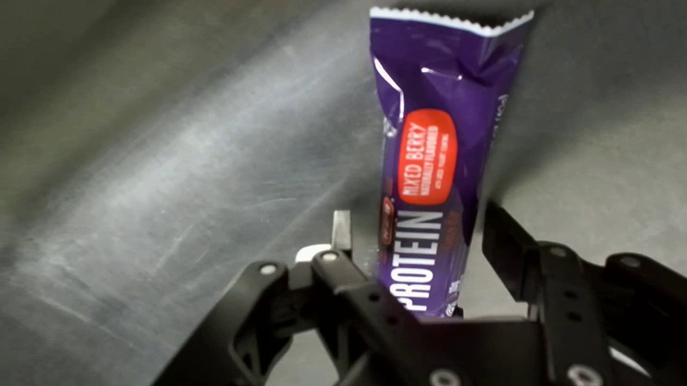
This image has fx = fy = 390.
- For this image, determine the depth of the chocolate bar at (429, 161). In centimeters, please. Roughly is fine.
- The depth is 14cm.
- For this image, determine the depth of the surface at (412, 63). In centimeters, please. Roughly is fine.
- The depth is 12cm.
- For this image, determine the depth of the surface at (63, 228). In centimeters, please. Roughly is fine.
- The depth is 19cm.
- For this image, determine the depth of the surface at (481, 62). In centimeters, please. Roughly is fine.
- The depth is 12cm.
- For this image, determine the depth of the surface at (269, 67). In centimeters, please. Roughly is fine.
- The depth is 15cm.
